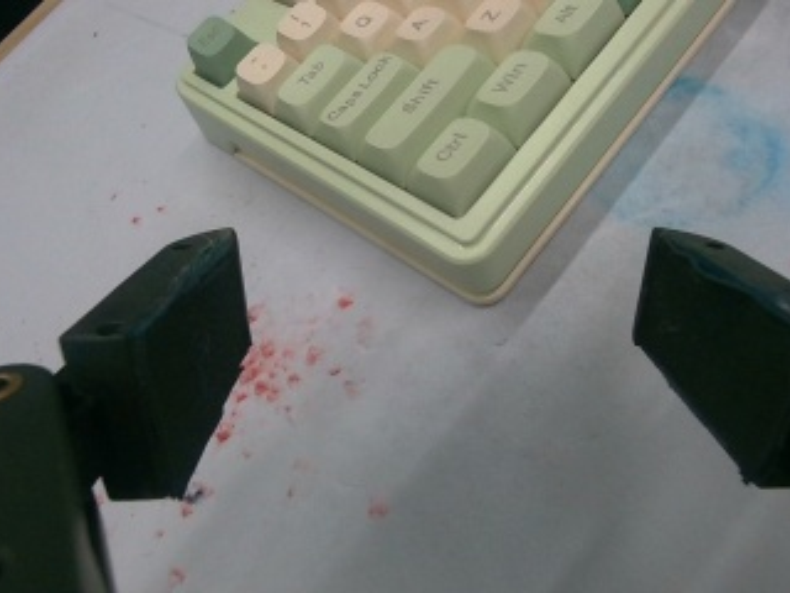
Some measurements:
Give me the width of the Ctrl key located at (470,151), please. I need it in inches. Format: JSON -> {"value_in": 0.9}
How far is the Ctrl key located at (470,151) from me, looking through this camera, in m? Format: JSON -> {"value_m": 0.125}
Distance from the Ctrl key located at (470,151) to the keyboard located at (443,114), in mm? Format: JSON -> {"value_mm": 17}
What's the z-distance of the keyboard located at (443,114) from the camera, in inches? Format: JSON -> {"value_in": 5.3}
